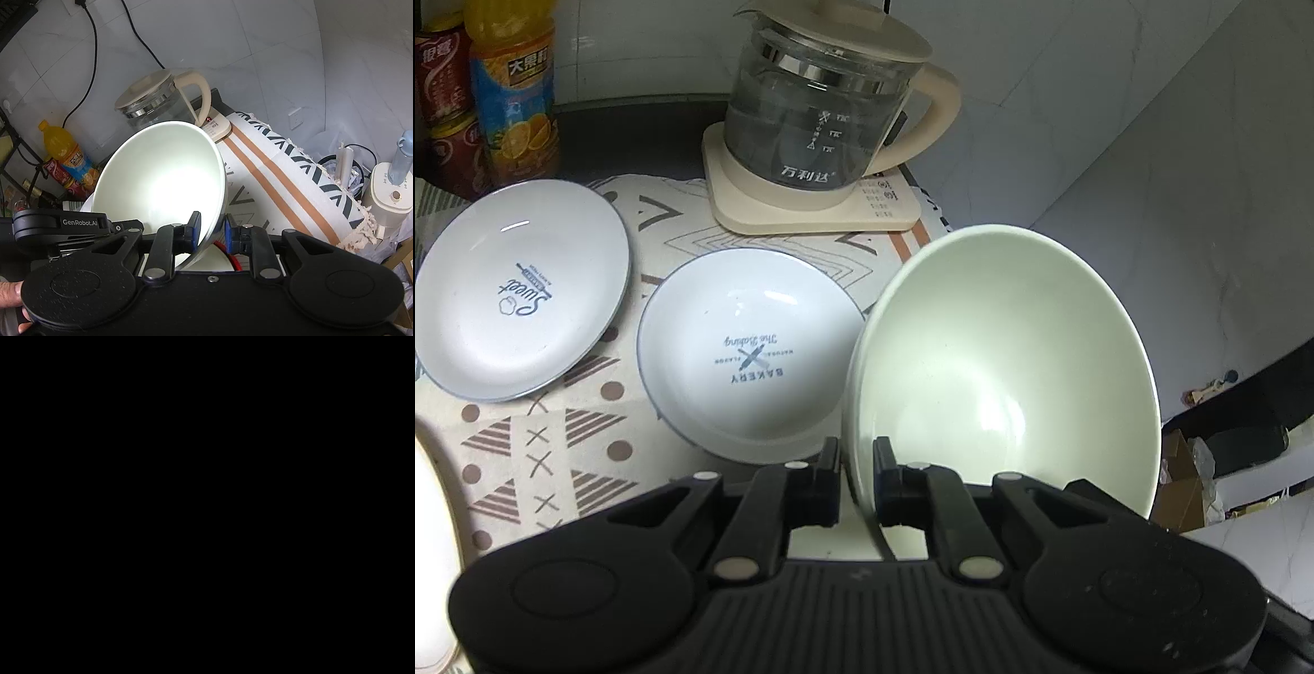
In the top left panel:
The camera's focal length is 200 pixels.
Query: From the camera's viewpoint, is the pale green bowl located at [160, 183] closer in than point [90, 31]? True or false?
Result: true
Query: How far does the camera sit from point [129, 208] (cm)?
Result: about 19.3 cm
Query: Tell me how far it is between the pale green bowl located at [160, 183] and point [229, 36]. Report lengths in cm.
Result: about 51.4 cm
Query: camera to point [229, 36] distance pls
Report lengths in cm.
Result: about 48.9 cm
